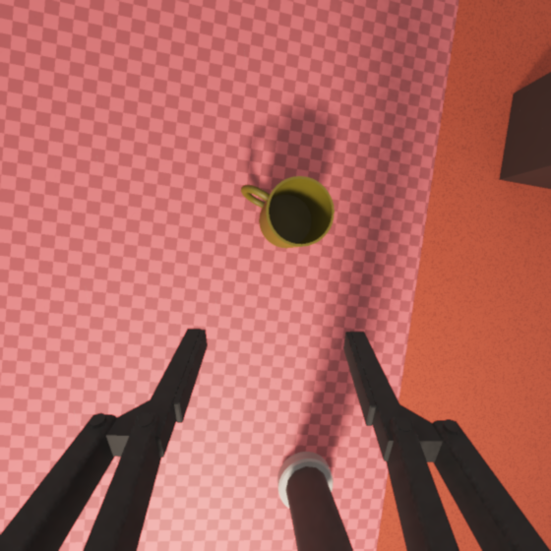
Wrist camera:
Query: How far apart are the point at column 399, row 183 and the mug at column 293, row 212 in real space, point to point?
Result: about 18.2 centimetres
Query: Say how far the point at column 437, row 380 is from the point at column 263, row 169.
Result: about 149.7 centimetres
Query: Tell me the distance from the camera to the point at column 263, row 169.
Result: about 45.7 centimetres
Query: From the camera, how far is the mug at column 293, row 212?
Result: about 46.4 centimetres
